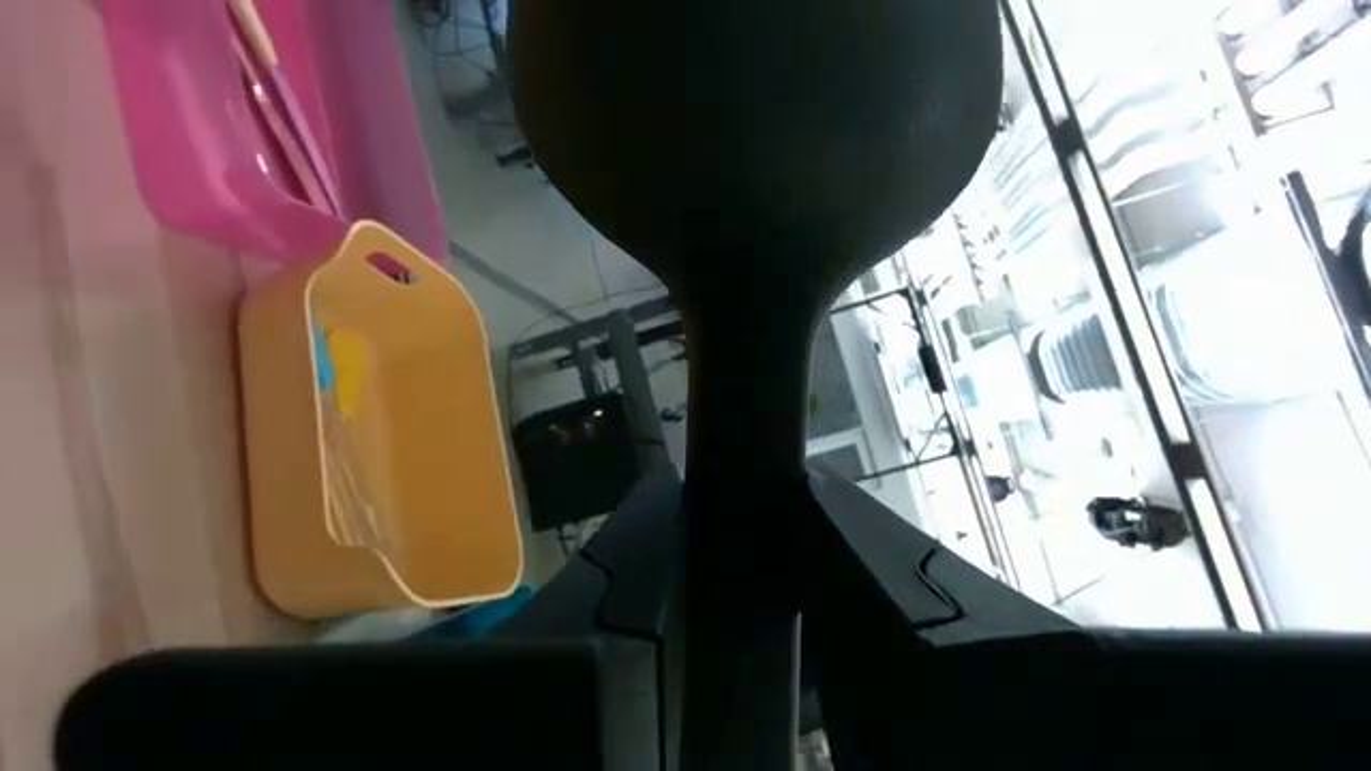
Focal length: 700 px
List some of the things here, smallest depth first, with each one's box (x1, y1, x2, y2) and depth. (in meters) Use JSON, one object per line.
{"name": "pink plastic basket", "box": [103, 0, 446, 261], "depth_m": 0.318}
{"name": "orange plastic basket", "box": [240, 223, 523, 617], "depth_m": 0.441}

